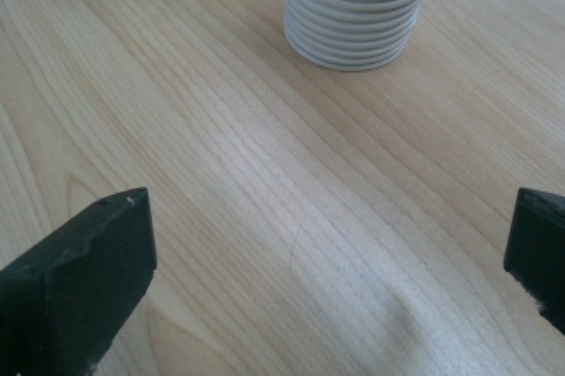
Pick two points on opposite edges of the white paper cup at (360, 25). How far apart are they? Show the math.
Physical size ≈ 6.7 cm
Opposite edges: (284, 25), (413, 25)
Size in the image = 413 − 284 = 129 px
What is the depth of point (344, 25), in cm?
16.8
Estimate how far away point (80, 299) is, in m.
0.062
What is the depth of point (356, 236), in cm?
14.7
